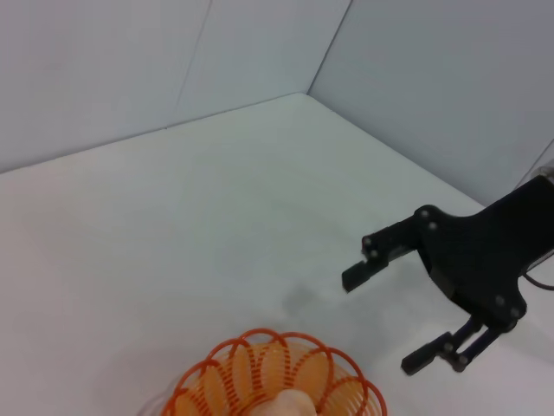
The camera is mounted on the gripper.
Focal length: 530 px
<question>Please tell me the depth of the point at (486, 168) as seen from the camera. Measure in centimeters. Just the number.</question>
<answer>85.3</answer>
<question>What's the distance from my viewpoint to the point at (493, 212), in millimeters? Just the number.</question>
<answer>370</answer>
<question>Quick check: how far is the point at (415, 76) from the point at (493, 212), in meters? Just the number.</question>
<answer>0.532</answer>
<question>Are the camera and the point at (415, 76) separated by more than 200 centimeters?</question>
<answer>Nope.</answer>
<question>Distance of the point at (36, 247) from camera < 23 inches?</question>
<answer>Yep.</answer>
